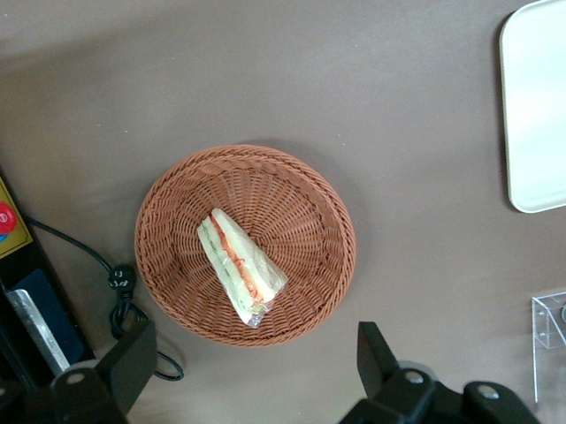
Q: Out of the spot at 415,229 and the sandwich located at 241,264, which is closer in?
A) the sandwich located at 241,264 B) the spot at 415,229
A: A) the sandwich located at 241,264
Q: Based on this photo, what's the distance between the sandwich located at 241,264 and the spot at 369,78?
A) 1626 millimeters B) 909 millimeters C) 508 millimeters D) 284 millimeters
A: D) 284 millimeters
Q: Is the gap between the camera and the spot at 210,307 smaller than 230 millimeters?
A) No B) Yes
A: A) No
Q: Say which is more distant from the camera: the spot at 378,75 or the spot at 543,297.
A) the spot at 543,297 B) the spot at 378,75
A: A) the spot at 543,297
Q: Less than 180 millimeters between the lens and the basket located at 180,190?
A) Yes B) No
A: B) No
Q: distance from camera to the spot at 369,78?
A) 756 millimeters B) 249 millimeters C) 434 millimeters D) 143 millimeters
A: C) 434 millimeters
